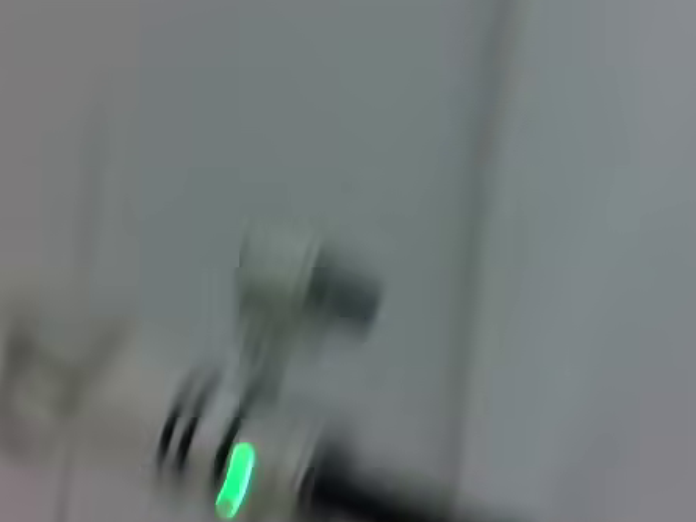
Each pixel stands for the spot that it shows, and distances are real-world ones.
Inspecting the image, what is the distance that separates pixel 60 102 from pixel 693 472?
1.792 feet

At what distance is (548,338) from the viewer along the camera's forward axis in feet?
2.406

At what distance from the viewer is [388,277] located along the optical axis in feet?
2.466

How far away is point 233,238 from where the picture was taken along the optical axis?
706 millimetres

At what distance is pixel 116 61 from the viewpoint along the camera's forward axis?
0.668 meters

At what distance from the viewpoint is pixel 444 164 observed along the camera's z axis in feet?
2.459

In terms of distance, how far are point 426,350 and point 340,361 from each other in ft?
0.237

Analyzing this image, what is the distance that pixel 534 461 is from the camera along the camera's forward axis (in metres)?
0.738

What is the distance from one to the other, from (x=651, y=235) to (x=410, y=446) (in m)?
0.254

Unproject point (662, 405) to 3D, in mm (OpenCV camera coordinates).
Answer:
(241, 111, 731)

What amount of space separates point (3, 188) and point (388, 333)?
1.013 ft

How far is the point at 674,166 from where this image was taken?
2.344ft

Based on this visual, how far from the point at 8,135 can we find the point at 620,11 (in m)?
0.450

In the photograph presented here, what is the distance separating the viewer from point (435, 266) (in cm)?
76.0

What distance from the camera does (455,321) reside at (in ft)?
2.529

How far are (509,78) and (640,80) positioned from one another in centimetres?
9.8

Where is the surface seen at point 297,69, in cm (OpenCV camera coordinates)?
(-3.8, -14.4, 70.9)

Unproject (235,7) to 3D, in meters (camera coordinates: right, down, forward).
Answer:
(-0.082, -0.185, 0.689)
